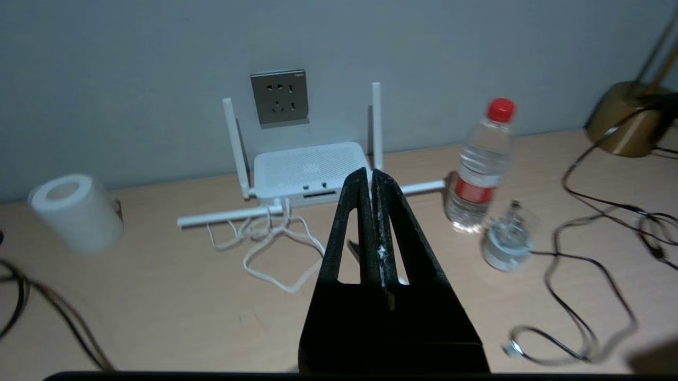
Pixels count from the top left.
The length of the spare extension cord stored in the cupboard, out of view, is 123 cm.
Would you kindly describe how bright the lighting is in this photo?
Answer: Rather dim.
Range to the router @ (310, 169), in cm?
Answer: Looks like 62.5 centimetres.
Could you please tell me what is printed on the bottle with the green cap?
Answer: The bottle's cap is red, not green.
Judging by depth only, is the point at (644, 100) nearer to the viewer than the point at (27, 38)?
Answer: No
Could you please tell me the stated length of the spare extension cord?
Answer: 123 cm
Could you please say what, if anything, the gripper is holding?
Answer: The gripper does not appear to be holding anything, as its fingertips are closed together.
